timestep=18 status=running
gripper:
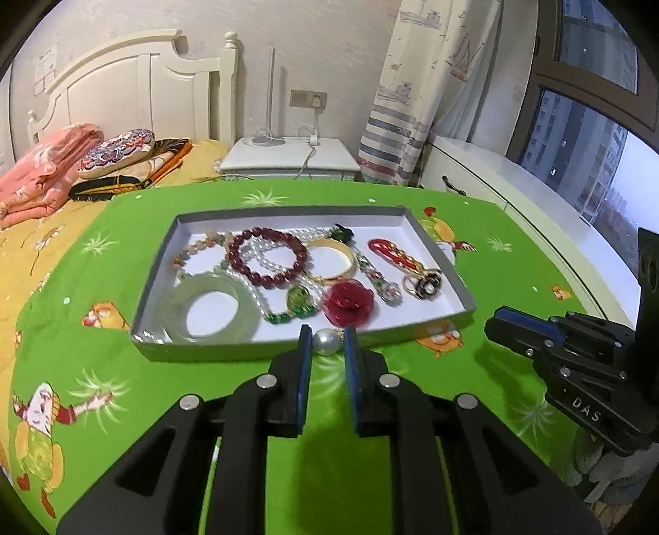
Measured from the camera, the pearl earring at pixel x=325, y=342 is 122 mm away.
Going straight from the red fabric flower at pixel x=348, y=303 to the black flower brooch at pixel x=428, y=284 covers 85 mm.
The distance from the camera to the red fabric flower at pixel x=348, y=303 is 208 mm.
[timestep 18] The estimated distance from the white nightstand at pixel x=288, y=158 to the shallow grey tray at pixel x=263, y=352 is 881 mm.
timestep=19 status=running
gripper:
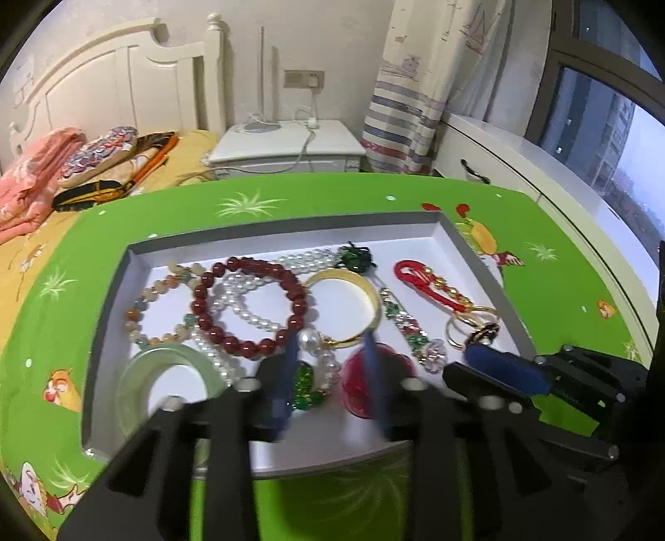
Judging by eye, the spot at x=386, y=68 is 673 mm from the camera.
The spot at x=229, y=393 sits 73 mm from the camera.
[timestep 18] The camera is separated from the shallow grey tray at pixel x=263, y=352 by 171 mm.
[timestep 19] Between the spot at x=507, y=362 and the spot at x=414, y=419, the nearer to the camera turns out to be the spot at x=414, y=419.
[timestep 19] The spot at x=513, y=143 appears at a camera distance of 472 mm.
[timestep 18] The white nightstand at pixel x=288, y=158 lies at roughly 896 mm from the camera.
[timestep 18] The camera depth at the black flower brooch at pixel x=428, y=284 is 233 mm.
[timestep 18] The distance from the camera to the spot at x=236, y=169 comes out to 832 mm.
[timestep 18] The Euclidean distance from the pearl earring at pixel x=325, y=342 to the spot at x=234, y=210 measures 212 mm.
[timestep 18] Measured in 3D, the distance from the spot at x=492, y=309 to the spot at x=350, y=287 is 175 mm.
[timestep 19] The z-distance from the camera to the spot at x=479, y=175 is 523 mm.
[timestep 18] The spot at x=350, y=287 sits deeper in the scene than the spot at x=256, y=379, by 137 mm.
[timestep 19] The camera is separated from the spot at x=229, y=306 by 174 mm.
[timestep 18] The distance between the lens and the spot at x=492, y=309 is 247 mm.
